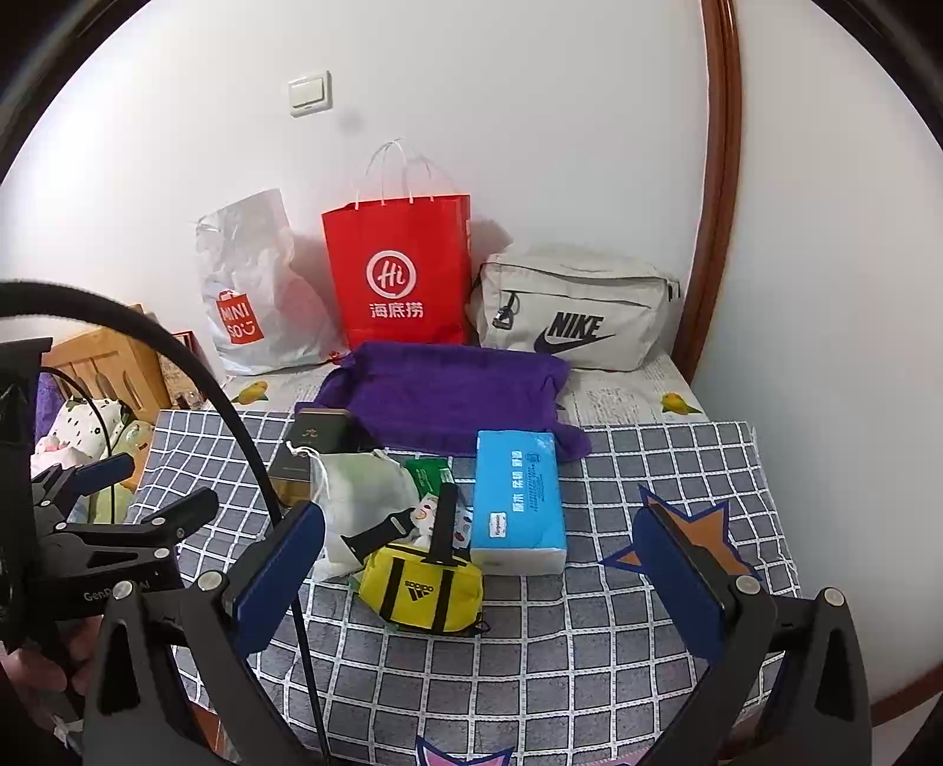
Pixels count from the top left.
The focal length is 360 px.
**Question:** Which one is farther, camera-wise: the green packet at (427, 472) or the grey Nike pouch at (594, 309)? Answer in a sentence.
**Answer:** As for the green packet at (427, 472) and the grey Nike pouch at (594, 309), the farther away is the grey Nike pouch.

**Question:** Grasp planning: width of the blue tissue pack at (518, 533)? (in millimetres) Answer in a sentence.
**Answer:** The width across the blue tissue pack at (518, 533) works out to 84 mm.

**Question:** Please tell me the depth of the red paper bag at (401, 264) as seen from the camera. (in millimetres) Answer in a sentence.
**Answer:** Relative to the camera, the red paper bag at (401, 264) sits at a depth of 547 mm.

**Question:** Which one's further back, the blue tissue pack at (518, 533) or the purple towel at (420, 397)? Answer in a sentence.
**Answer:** Comparing the purple towel at (420, 397) and the blue tissue pack at (518, 533), the more distant object is the purple towel.

